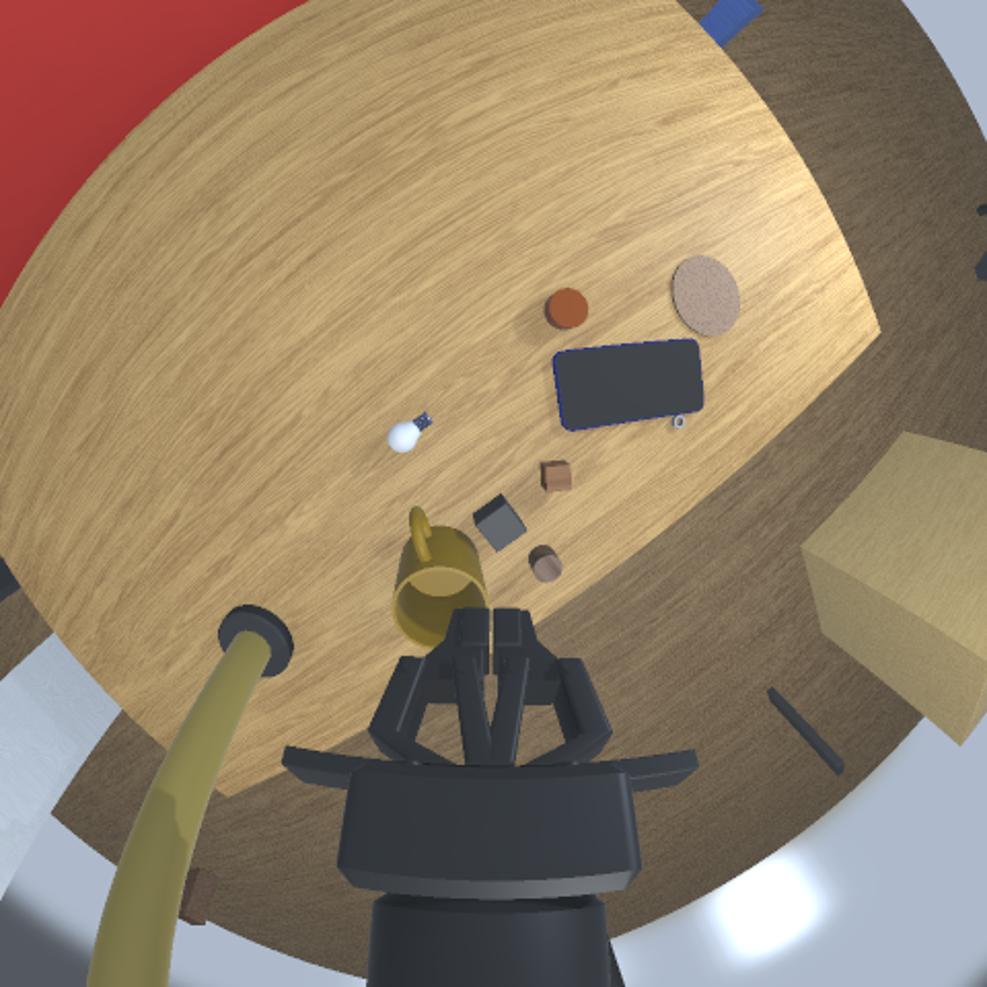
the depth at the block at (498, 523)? 393 mm.
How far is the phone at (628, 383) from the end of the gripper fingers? 328 mm.
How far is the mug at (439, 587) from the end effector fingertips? 308 mm.
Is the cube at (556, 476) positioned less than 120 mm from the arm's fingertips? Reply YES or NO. NO.
